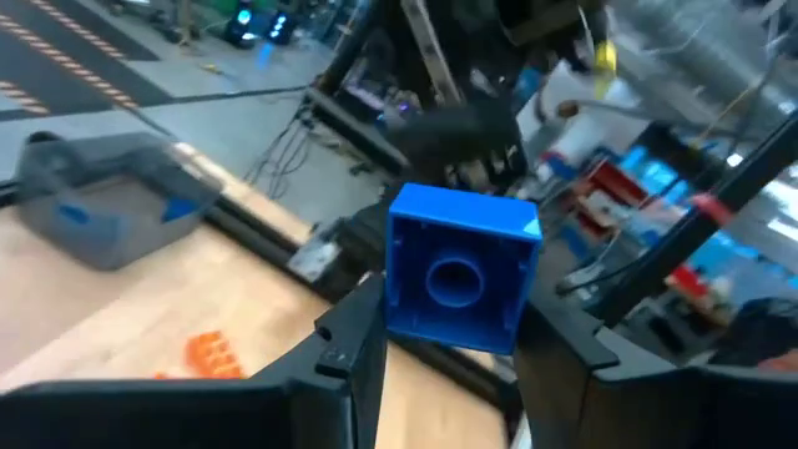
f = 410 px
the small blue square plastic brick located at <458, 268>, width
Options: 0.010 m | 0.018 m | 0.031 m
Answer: 0.031 m
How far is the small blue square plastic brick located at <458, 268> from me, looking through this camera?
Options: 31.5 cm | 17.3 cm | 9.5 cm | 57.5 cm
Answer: 9.5 cm
